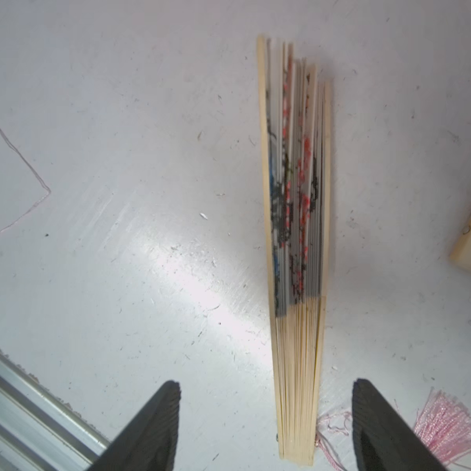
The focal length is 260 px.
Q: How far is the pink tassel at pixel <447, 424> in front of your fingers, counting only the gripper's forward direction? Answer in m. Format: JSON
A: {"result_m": 0.035}
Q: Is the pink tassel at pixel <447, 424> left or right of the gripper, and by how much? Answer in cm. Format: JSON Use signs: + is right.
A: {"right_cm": 12.7}
